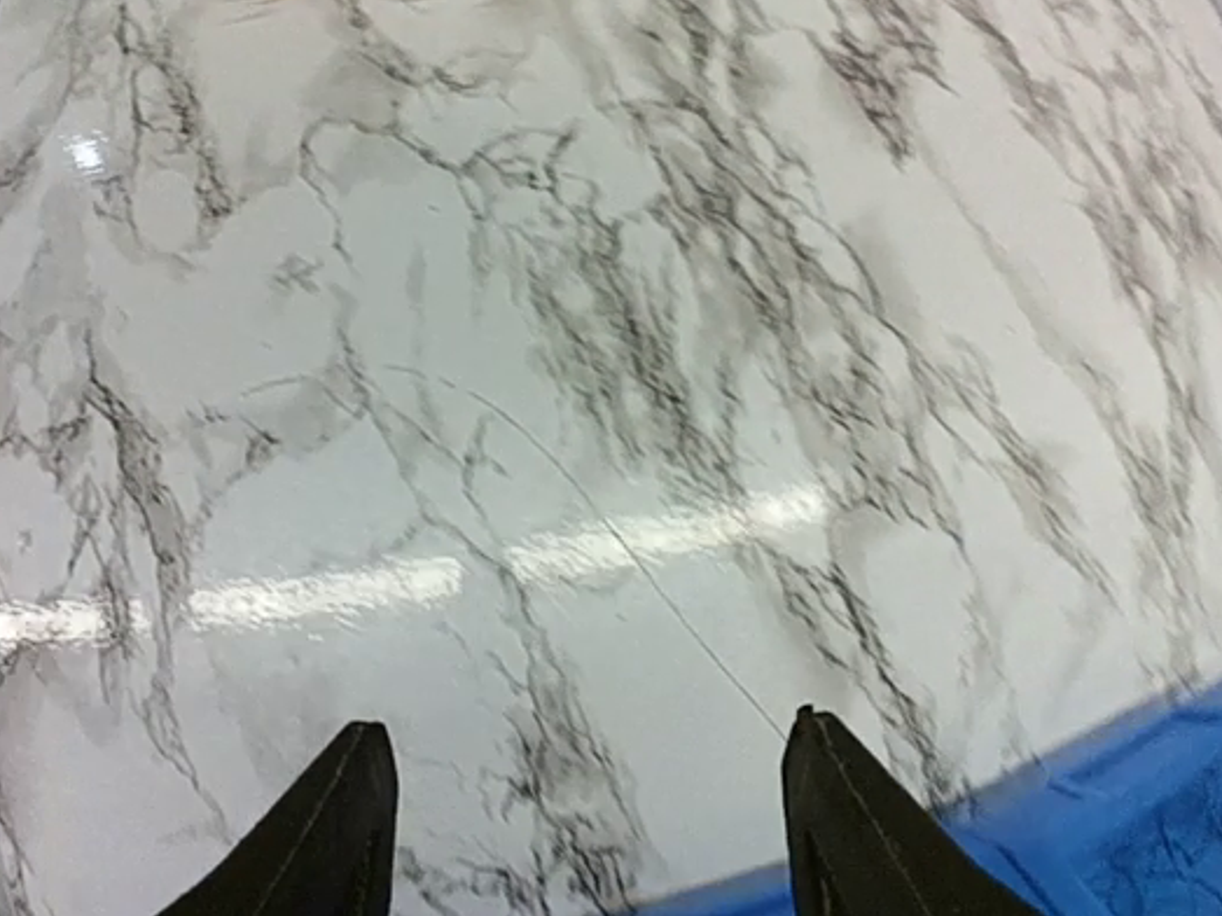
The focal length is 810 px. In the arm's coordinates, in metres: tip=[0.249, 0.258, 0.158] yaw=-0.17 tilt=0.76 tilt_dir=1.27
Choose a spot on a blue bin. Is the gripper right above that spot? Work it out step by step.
Blue bin: pixel (1204, 809)
Going straight down, the gripper lands at: (530, 664)
Error right in the picture ≈ 0.274 m
Error up in the picture ≈ -0.094 m
Picture right, in the arm's axes = (cos(yaw), sin(yaw)) = (cos(-0.17), sin(-0.17)) = (0.986, -0.169)
Picture up, in the arm's axes = (-sin(yaw), cos(yaw)) = (0.169, 0.986)
Move = error right × picture right + error up × picture up = 0.274 × (0.986, -0.169) + (-0.094) × (0.169, 0.986) = (0.254, -0.139) m
New position = tip + move = (0.249, 0.258) + (0.254, -0.139) = (0.503, 0.119) m
Distance to move = √(0.254² + (-0.139)²) = 0.290 m
Lined up (within 0.02 m)? 0.290 ≥ 0.02, so no
